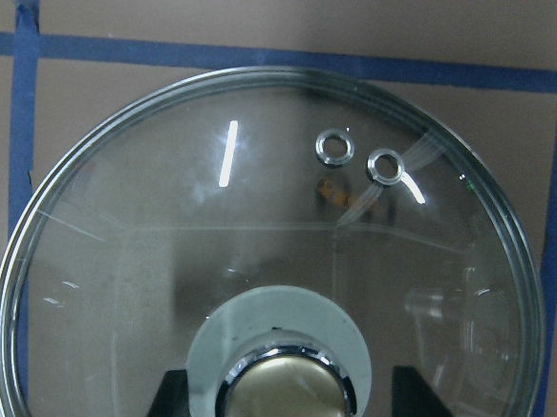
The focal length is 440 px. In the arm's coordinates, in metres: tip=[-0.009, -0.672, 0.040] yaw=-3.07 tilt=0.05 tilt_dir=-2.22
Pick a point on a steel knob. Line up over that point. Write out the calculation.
Steel knob: pixel (282, 402)
Going straight down, the gripper lands at: (288, 388)
Gap right in the image ≈ -0.005 m
Gap up in the image ≈ 0.005 m (measured in the arm's xy plane; from this camera angle, the point appears below the landing spot)
Image right, in the arm's axes = (cos(yaw), sin(yaw)) = (cos(-3.07), sin(-3.07)) = (-0.997, -0.072)
Image up, in the arm's axes = (-sin(yaw), cos(yaw)) = (0.072, -0.997)
Move = gap right × image right + gap up × image up = -0.005 × (-0.997, -0.072) + 0.005 × (0.072, -0.997) = (0.005, -0.005) m
New position = tip + move = (-0.009, -0.672) + (0.005, -0.005) = (-0.004, -0.677) m
Distance to move = √(0.005² + (-0.005)²) = 0.007 m
Already lined up (within 0.02 m)? 0.007 < 0.02, so yes
